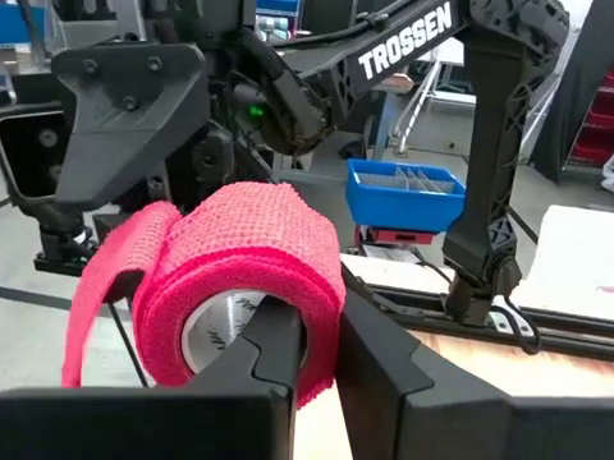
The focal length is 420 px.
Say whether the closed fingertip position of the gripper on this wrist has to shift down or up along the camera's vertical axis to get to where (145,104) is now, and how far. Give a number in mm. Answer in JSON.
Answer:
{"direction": "up", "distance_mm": 64}

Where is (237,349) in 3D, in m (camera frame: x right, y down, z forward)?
(-0.012, 0.020, 0.069)

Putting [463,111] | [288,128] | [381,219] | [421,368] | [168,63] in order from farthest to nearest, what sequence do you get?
[463,111] > [381,219] > [288,128] > [168,63] > [421,368]

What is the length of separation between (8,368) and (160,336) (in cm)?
174.9

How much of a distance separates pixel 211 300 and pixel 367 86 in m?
0.261

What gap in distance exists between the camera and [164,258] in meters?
0.095

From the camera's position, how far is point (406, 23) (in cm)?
31.3

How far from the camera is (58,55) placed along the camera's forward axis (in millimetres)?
145

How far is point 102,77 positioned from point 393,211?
1.880 meters

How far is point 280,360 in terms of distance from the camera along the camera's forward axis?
6.5 centimetres

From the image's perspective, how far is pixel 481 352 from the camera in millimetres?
564

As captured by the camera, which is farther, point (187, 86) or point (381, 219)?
point (381, 219)

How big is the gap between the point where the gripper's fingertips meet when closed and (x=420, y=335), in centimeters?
50.6

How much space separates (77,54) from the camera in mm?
145

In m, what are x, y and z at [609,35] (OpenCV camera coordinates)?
(2.488, -1.610, 3.569)

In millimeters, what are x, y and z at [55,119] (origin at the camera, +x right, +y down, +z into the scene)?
(-119, -52, 186)

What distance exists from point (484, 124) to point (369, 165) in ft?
5.797

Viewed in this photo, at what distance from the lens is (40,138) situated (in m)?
0.186

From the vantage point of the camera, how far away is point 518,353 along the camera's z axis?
22.50 inches

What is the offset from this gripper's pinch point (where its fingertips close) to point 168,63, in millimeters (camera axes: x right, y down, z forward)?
(-54, -81, 40)

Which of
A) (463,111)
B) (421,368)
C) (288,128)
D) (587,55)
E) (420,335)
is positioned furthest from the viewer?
(463,111)

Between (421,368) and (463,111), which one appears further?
(463,111)

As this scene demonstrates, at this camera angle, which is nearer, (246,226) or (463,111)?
(246,226)

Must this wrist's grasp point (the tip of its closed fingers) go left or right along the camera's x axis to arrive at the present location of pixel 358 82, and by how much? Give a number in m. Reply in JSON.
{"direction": "right", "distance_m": 0.034}

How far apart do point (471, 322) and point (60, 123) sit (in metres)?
0.550

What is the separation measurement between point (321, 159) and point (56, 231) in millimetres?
2410

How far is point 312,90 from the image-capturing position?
0.921ft
